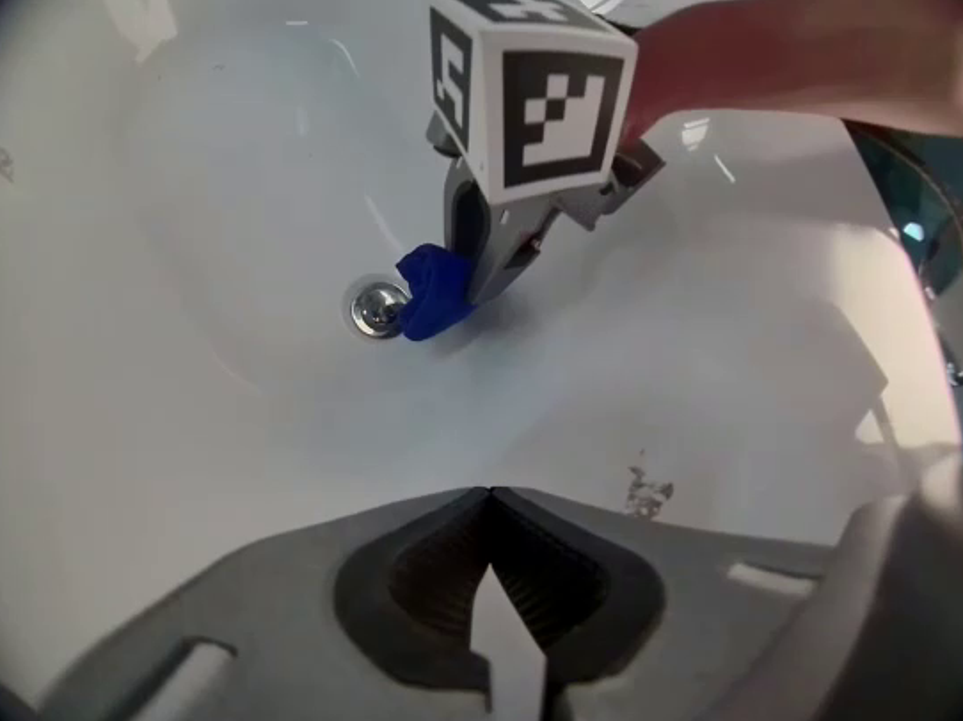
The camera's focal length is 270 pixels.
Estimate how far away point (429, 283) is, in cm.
20.0
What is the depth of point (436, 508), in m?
0.08
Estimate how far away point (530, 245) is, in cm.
15.2
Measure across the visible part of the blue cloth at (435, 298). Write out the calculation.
True size: about 7.1 cm
Edge pixels: (434, 245), (437, 332)
Apparent size = sqrt((437 - 434)^2 + (332 - 245)^2) = 87 px
